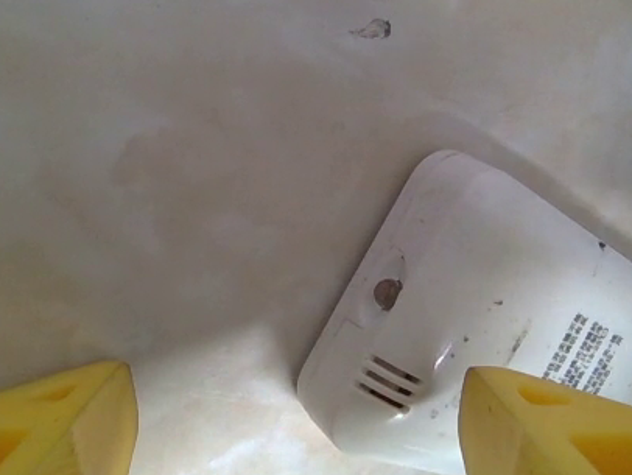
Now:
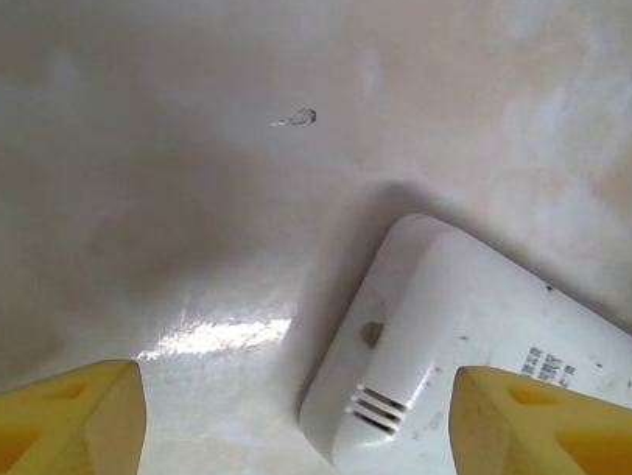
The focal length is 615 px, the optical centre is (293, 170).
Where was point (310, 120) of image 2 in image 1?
[383, 34]
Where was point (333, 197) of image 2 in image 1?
[400, 129]
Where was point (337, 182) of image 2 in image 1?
[406, 112]
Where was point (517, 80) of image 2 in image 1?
[618, 5]
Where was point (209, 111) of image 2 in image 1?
[265, 12]
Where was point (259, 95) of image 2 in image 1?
out of view
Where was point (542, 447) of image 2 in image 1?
on the gripper
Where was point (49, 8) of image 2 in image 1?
out of view
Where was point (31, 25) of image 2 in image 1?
out of view
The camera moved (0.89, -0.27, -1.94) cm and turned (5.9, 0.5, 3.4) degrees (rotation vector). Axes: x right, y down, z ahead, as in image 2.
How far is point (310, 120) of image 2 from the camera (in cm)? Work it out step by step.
Match in image 1: (383, 34)
Lens distortion: small
Corrected for the turn = (383, 34) rotated by (-5.9, -0.5, -3.4) degrees = (370, 94)
Disparity in x = 370 - 310 = 60 px
Pixels from centre = 370 - 293 = 77 px
Depth = (focal length × move right - pixels from centre × move ahead) / disparity = (615 × 0.89 - 77 × (-1.94)) / 60 = (547.35 - (-149.38)) / 60 = 696.73 / 60 = 11.6 cm
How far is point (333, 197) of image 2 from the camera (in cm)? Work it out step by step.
Match in image 1: (400, 129)
Lens distortion: small
Corrected for the turn = (400, 129) rotated by (-5.9, -0.5, -3.4) degrees = (394, 186)
Disparity in x = 394 - 333 = 61 px
Pixels from centre = 394 - 293 = 101 px
Depth = (focal length × move right - pixels from centre × move ahead) / disparity = (615 × 0.89 - 101 × (-1.94)) / 61 = (547.35 - (-195.94)) / 61 = 743.29 / 61 = 12.2 cm
